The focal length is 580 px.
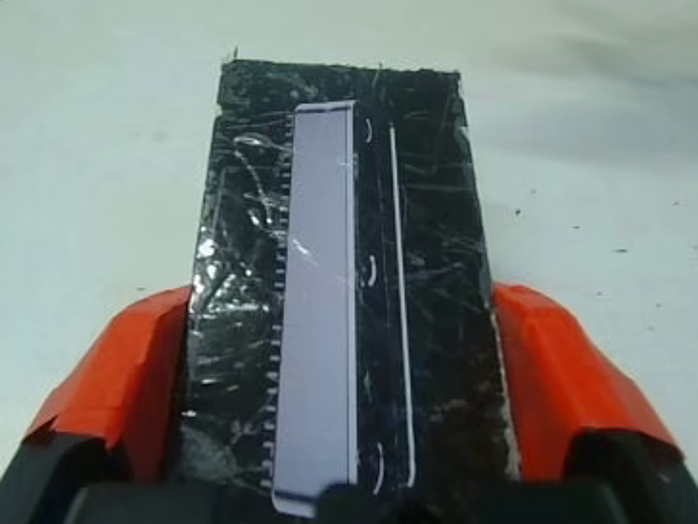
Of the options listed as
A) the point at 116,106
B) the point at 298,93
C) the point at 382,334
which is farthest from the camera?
the point at 116,106

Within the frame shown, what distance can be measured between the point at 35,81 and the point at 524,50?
0.675ft

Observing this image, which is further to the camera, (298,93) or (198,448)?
(298,93)

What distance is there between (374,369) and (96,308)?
0.247 feet

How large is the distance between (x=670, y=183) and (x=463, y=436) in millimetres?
164

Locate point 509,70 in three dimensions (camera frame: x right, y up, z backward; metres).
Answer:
(0.069, 0.082, -0.268)

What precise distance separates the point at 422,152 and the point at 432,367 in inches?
2.19

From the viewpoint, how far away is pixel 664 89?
27.5 cm

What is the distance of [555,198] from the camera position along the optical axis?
0.20 metres

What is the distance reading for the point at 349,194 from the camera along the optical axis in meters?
0.13

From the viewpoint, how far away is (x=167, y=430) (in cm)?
9.5

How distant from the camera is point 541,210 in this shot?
0.19 metres

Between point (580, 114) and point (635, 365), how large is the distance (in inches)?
5.24

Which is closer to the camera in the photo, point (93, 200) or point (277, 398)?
point (277, 398)

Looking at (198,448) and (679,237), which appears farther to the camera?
(679,237)

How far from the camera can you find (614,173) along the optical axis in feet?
0.71

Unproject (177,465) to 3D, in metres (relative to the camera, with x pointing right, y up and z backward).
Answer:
(-0.029, -0.034, -0.092)

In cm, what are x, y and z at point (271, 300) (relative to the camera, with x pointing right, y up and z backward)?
(-1.5, -0.8, -11.3)

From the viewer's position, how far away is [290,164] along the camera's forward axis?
135 mm

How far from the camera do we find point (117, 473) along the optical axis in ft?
0.25

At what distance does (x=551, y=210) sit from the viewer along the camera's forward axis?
19.4 cm

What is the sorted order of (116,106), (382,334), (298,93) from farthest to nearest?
(116,106) → (298,93) → (382,334)

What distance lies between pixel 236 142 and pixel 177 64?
114 mm
